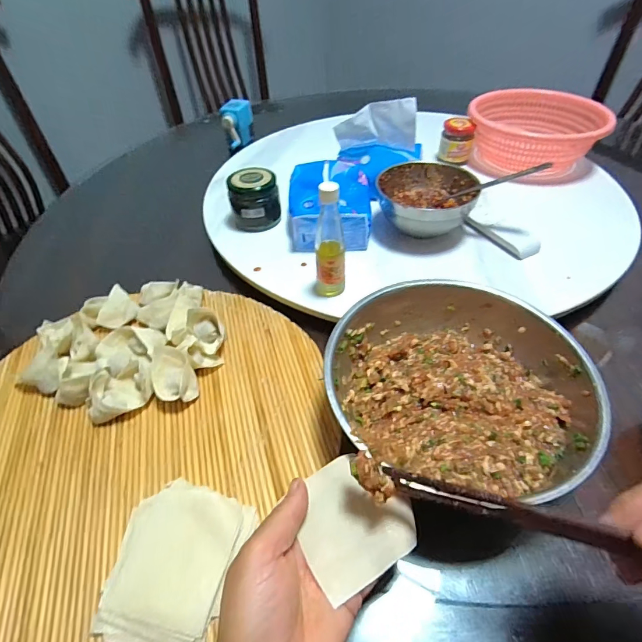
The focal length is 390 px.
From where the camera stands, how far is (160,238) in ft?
2.489

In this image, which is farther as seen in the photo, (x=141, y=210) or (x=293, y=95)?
(x=293, y=95)

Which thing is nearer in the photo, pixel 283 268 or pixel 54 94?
pixel 283 268

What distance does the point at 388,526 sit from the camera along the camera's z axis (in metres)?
0.267

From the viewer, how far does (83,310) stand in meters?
0.453

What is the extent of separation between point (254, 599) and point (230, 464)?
0.482 feet

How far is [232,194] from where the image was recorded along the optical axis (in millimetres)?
552

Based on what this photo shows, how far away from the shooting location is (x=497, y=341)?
41.0 cm

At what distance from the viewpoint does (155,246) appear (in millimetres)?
753

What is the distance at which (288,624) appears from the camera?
0.699ft

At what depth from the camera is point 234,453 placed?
358 millimetres

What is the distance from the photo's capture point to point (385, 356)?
40.6 centimetres

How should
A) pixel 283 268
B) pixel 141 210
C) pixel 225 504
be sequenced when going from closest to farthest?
pixel 225 504 → pixel 283 268 → pixel 141 210

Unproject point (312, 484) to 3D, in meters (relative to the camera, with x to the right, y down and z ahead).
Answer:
(-0.006, 0.119, 0.285)

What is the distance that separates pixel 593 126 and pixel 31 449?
0.892m

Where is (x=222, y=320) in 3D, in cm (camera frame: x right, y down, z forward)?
(-11.9, -0.1, 47.6)

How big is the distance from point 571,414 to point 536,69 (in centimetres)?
150.3

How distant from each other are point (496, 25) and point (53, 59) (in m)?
1.466

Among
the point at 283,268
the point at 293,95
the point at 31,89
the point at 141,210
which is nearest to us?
the point at 283,268

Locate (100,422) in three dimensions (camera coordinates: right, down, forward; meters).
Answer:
(-0.212, 0.097, 0.376)

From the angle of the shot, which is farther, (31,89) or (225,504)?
(31,89)

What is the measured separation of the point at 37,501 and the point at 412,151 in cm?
62.2

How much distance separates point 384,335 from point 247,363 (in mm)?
152
